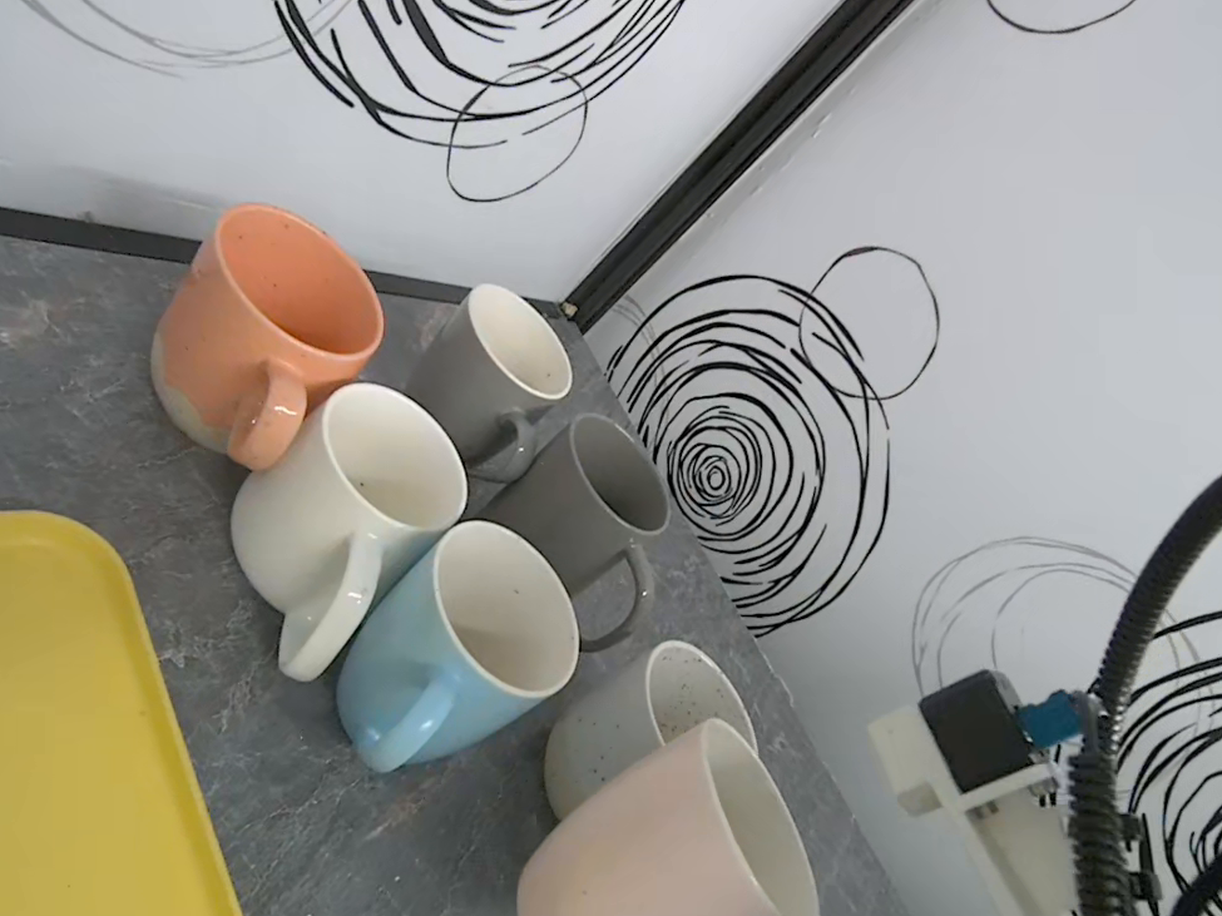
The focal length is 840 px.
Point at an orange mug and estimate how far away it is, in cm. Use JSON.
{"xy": [238, 312], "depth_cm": 37.6}
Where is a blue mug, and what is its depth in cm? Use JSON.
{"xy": [471, 594], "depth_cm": 39.1}
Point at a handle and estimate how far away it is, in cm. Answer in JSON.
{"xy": [321, 625], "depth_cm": 36.3}
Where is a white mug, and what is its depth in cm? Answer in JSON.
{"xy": [364, 490], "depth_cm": 40.7}
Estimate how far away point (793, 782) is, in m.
0.659
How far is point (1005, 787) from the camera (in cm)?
26.3
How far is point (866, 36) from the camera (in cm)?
68.5
